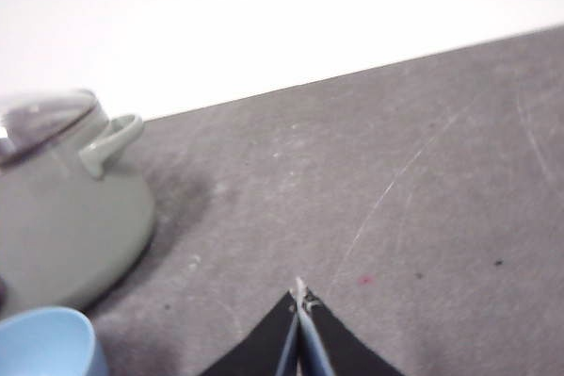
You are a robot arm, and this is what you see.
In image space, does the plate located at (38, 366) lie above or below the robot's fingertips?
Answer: below
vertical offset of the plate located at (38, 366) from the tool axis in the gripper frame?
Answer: 12.0 cm down
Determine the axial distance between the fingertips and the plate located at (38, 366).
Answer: roughly 11.2 cm
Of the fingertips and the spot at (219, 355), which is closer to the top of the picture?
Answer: the fingertips
